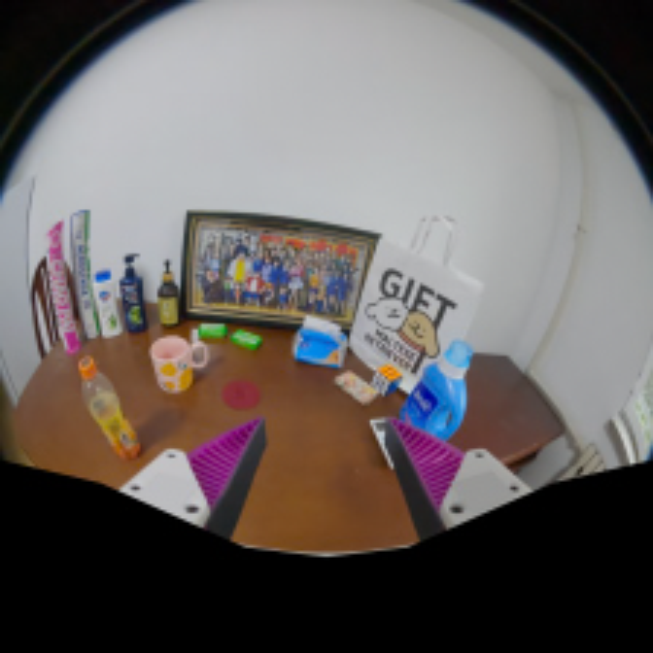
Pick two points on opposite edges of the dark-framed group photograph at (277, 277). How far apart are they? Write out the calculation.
Actual size ≈ 32.9 cm
Edge pixels: (273, 325), (282, 221)
Size in pixels = √((282 - 273)² + (325 - 221)²) = 104 px
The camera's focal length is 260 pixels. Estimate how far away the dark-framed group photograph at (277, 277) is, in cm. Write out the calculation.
Distance from the camera = focal length · actual size / size in pixels = 260 · 32.9 / 104 = 82.2 cm
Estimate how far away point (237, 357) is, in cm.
66.6
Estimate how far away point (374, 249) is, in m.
0.763
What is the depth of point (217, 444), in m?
0.109
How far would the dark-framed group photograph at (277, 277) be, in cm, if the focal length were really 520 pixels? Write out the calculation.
Distance from the camera = focal length · actual size / size in pixels = 520 · 32.9 / 104 = 164.5 cm
